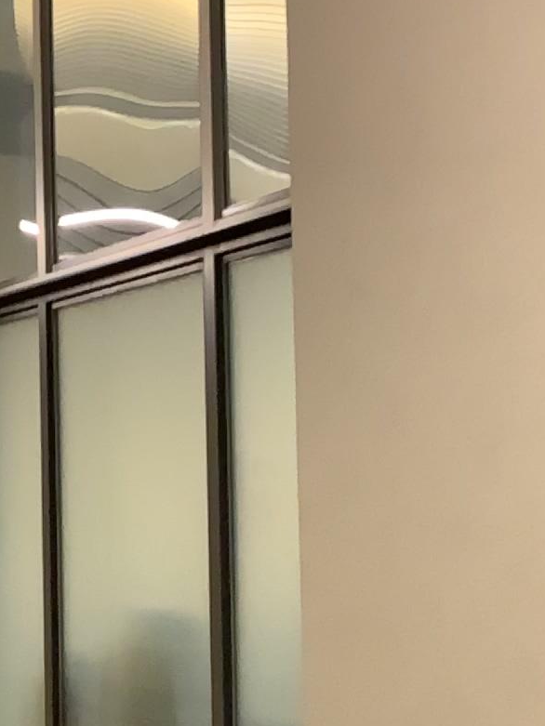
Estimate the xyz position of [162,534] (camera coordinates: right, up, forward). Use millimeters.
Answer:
(-291, -455, 3910)

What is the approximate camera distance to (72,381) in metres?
4.39

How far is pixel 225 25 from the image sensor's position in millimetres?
3701

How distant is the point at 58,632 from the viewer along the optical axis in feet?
14.4

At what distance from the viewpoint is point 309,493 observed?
2.69 m

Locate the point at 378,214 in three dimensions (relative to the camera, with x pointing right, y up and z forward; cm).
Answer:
(18, 25, 256)

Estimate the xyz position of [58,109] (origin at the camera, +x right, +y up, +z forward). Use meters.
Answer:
(-0.64, 0.75, 4.46)

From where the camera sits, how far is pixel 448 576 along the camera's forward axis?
2371 millimetres

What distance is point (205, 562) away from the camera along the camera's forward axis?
3632mm

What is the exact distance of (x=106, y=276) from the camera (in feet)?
13.8

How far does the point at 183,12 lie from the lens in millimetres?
3877

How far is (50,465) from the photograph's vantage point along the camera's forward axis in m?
4.39
